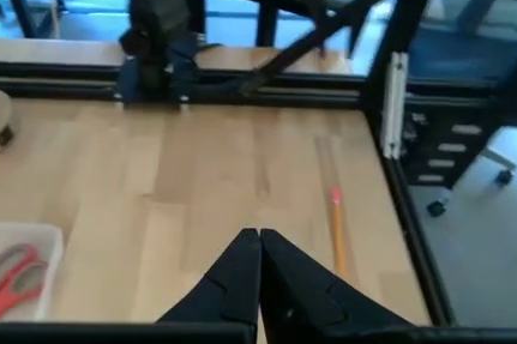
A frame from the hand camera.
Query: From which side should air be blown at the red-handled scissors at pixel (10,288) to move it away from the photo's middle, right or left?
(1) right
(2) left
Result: (1) right
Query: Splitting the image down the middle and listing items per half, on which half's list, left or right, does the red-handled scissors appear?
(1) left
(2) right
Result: (1) left
